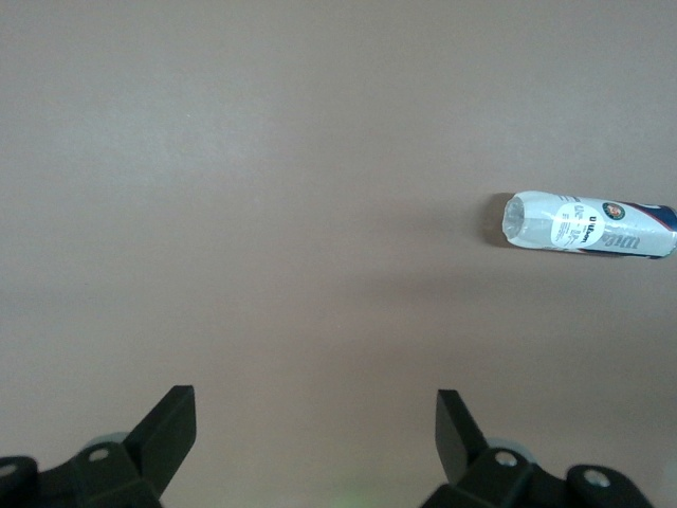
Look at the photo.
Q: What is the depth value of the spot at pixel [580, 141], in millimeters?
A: 562 millimetres
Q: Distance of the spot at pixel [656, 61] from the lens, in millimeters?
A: 546 millimetres
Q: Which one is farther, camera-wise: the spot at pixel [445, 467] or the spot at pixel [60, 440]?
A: The spot at pixel [60, 440]
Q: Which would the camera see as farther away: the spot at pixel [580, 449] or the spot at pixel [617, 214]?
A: The spot at pixel [580, 449]
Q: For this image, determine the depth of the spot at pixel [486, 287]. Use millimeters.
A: 599 millimetres
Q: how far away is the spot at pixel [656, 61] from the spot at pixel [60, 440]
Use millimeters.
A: 1003 millimetres
